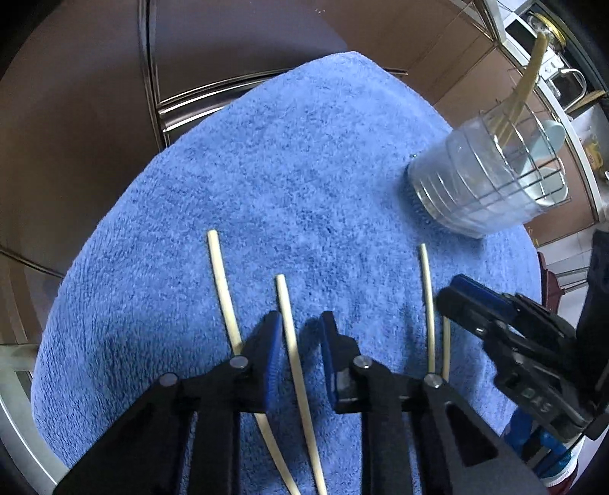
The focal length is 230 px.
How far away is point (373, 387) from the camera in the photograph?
6.6cm

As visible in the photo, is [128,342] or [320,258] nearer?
[128,342]

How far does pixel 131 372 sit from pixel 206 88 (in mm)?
266

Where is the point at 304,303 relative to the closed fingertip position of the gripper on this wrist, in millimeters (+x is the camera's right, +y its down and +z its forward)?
(2, -8, 0)

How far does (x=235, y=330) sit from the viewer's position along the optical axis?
0.362 feet

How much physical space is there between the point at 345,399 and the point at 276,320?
5.5 centimetres

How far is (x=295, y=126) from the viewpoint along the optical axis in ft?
0.53

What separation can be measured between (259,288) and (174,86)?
0.22 m

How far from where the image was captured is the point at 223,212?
0.13 metres

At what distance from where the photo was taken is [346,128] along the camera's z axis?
0.18 m

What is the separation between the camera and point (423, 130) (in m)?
0.24

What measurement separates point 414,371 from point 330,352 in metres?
0.10

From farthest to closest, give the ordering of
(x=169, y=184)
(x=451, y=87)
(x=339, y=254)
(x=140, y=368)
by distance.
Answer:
(x=451, y=87)
(x=339, y=254)
(x=169, y=184)
(x=140, y=368)

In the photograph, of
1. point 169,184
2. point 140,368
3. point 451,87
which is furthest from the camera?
point 451,87

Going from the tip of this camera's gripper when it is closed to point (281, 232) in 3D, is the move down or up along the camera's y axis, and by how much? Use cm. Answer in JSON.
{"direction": "up", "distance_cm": 4.9}

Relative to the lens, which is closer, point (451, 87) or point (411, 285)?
point (411, 285)

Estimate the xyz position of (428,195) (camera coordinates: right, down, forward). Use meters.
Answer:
(0.105, -0.051, 0.170)

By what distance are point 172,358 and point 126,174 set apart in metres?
0.24

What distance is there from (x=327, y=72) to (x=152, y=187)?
0.23 metres

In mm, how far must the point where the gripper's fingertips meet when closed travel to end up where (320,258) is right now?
37

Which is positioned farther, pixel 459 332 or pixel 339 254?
pixel 459 332

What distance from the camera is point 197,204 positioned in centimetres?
12.2

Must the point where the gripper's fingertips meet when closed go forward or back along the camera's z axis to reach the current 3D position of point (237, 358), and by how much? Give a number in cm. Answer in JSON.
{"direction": "back", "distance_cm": 4.8}

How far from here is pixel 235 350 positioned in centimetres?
10.9

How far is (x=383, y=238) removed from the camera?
16.2 cm

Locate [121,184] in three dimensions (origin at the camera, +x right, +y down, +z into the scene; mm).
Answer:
(-222, -89, 217)

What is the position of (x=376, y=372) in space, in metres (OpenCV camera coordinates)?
(0.027, 0.041, 0.073)
